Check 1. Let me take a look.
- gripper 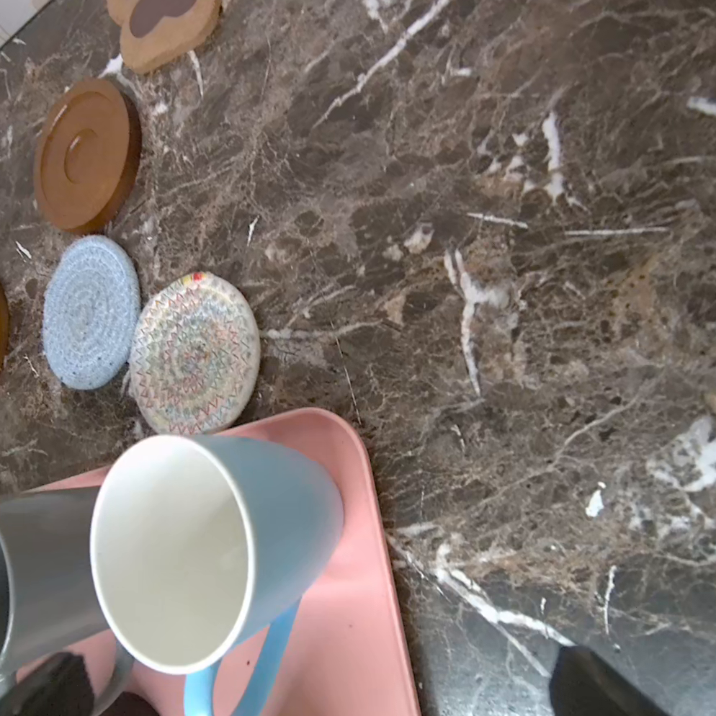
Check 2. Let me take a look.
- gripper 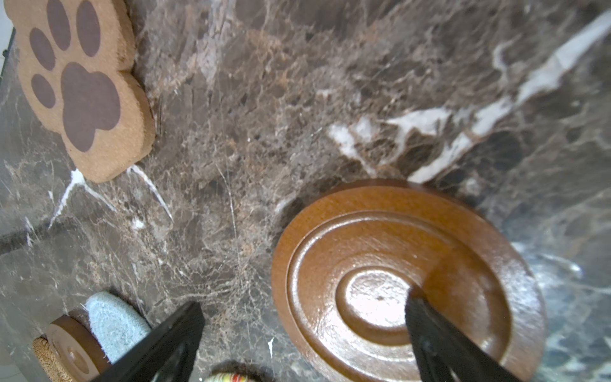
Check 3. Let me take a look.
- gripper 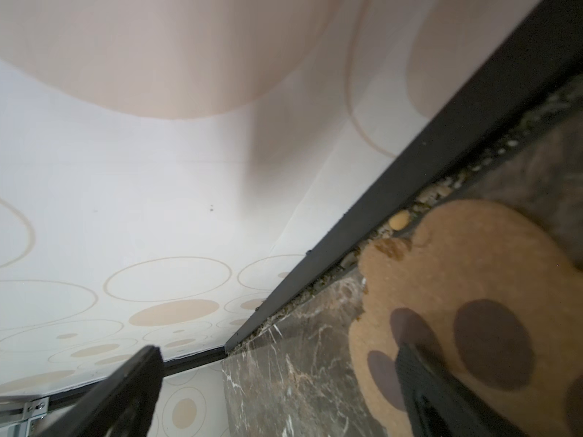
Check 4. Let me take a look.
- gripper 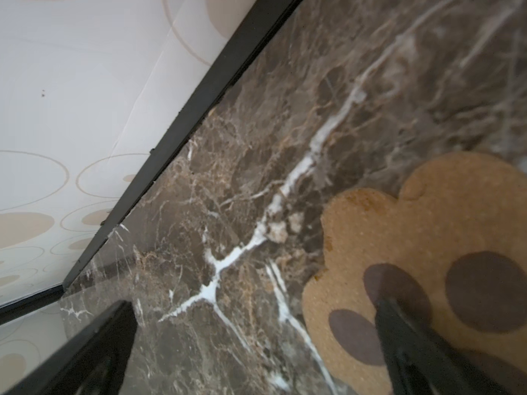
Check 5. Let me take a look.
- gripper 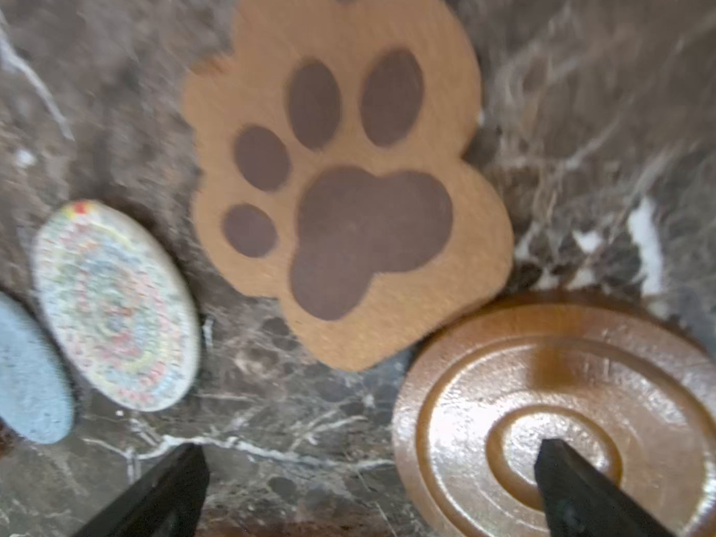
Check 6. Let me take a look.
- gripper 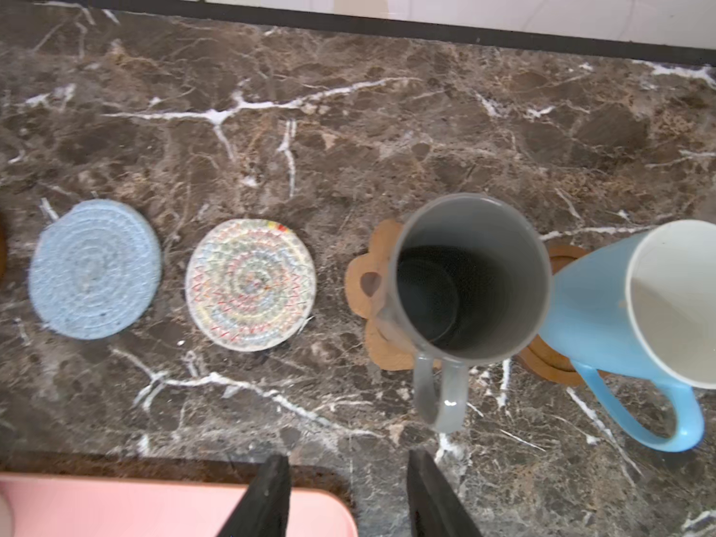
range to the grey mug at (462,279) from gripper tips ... 19 cm
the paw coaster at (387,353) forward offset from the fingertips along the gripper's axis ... 15 cm
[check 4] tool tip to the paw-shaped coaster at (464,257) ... 7 cm
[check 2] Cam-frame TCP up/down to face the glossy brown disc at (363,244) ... up
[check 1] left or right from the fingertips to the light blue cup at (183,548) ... left
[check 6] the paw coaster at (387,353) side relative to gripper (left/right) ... right
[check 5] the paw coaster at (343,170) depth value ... 11 cm
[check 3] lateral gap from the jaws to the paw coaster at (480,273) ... right: 6 cm
